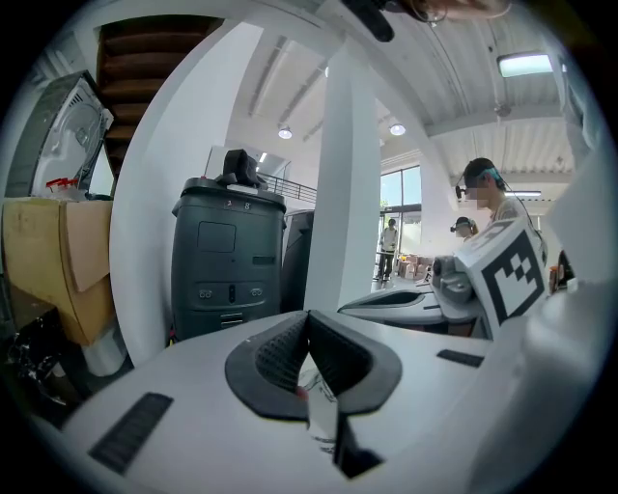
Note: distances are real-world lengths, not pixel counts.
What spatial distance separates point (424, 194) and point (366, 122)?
5432mm

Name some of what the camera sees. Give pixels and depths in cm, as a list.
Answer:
- dark grey bin (227, 252): 57.6 cm
- white pillar (348, 182): 52.2 cm

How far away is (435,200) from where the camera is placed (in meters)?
3.897

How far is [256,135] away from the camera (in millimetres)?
4410

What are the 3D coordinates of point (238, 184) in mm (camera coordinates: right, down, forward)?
(-275, -227, 531)

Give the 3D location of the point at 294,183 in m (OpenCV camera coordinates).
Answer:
(-0.473, -2.329, 5.653)

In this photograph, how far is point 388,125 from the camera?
12.446 feet

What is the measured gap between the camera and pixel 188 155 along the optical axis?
77.7 centimetres

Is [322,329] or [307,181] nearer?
[322,329]

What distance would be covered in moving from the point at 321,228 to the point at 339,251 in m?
0.161

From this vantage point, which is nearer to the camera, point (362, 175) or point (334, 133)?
point (362, 175)

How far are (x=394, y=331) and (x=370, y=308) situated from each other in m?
0.063

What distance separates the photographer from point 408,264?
13.398 ft

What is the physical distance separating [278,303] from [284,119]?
5753 millimetres

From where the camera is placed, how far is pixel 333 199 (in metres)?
0.592

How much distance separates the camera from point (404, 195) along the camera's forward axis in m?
5.065

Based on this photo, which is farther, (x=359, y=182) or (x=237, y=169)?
(x=237, y=169)

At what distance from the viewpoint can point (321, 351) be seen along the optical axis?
8.3 cm
